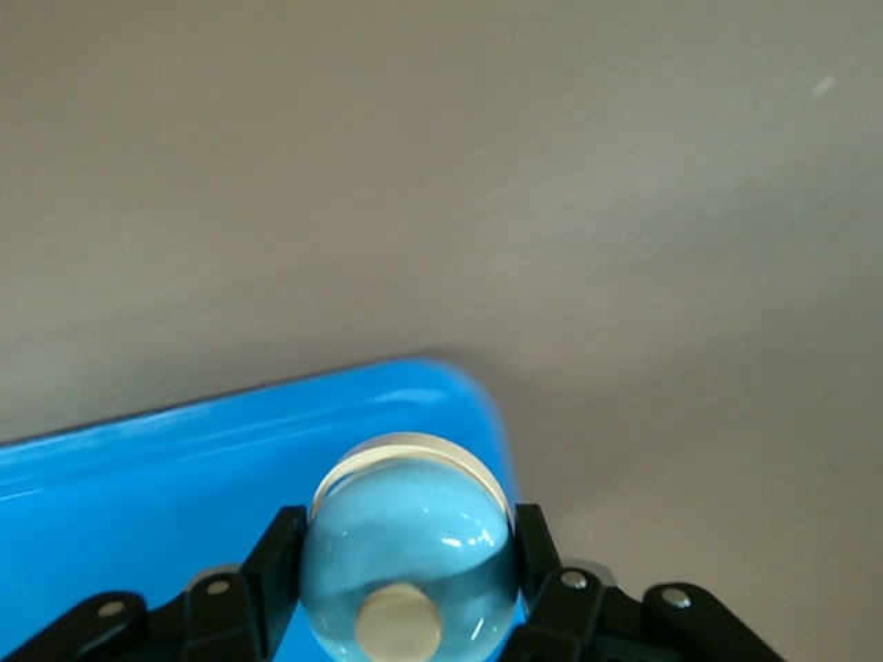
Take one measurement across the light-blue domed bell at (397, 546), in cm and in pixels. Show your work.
Real size ≈ 5.4 cm
Edge pixels: (304, 546), (515, 546)
Size in pixels = 515 - 304 = 211 px
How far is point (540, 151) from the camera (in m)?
0.232
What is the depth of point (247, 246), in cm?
23.0
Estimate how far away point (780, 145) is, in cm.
23.5
